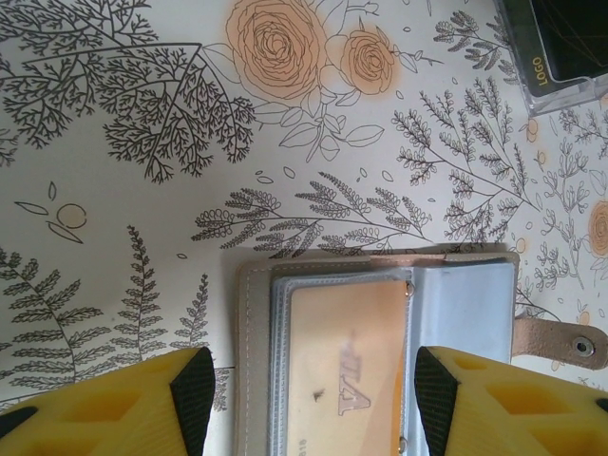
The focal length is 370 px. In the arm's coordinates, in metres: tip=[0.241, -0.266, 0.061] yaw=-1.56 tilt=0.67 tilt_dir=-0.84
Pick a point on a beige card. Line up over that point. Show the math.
Beige card: pixel (347, 361)
Spot straight below the gripper: (254, 325)
Gap right in the picture ~ 0.037 m
Gap up in the picture ~ -0.018 m
Picture right, in the arm's axes = (cos(yaw), sin(yaw)) = (cos(-1.56), sin(-1.56)) = (0.011, -1.000)
Picture up, in the arm's axes = (-sin(yaw), cos(yaw)) = (1.000, 0.011)
Move = gap right * picture right + gap up * picture up = 0.037 * (0.011, -1.000) + (-0.018) * (1.000, 0.011) = (-0.018, -0.037) m
Goal = tip + move = (0.241, -0.266) + (-0.018, -0.037) = (0.223, -0.303) m
Length of the move = sqrt((-0.018)**2 + (-0.037)**2) = 0.041 m
Lined up before the move (within 0.02 m)? 0.041 >= 0.02, so no
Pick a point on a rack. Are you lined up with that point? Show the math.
Rack: pixel (556, 47)
Spot straight below the gripper: (254, 325)
Gap right in the picture ~ 0.164 m
Gap up in the picture ~ 0.124 m
Picture right, in the arm's axes = (cos(yaw), sin(yaw)) = (cos(-1.56), sin(-1.56)) = (0.011, -1.000)
Picture up, in the arm's axes = (-sin(yaw), cos(yaw)) = (1.000, 0.011)
Move = gap right * picture right + gap up * picture up = 0.164 * (0.011, -1.000) + 0.124 * (1.000, 0.011) = (0.126, -0.163) m
Goal = tip + move = (0.241, -0.266) + (0.126, -0.163) = (0.367, -0.429) m
Length of the move = sqrt(0.126**2 + (-0.163)**2) = 0.206 m
Lined up (within 0.02 m)? 0.206 >= 0.02, so no
